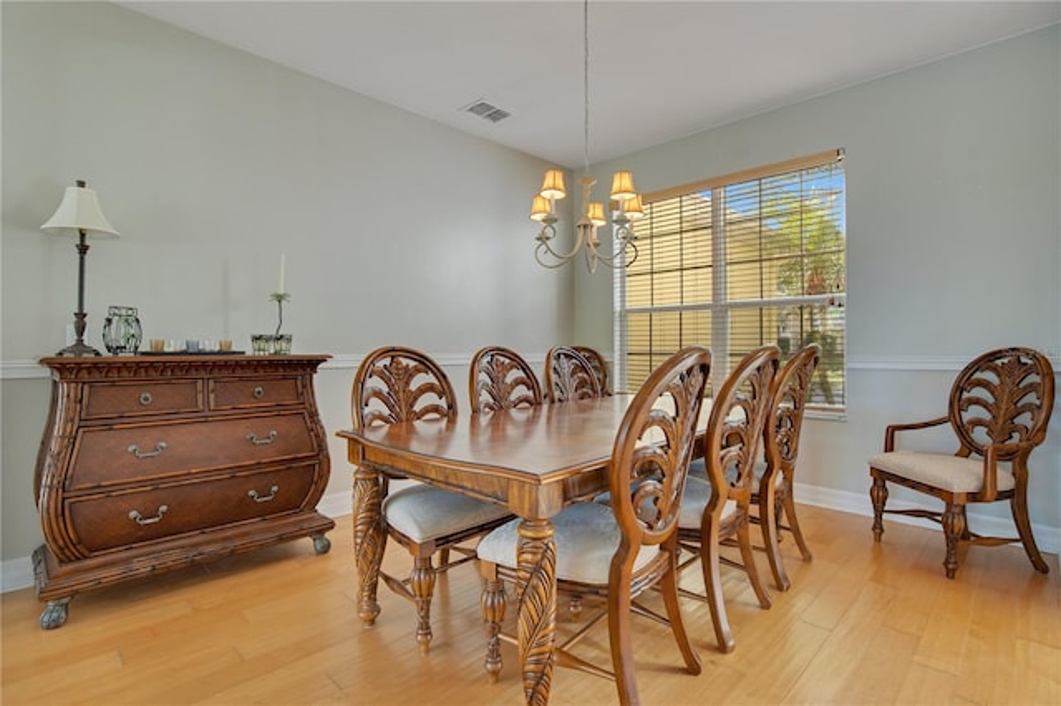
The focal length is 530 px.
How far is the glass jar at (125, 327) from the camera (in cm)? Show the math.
Edges: (121, 305), (121, 354)
Actual size ≈ 21.1 cm
Size in the image = 354 - 305 = 49 px
Distance = focal length * actual size / size in the image = 530 * 21.1 / 49 = 228.2 cm
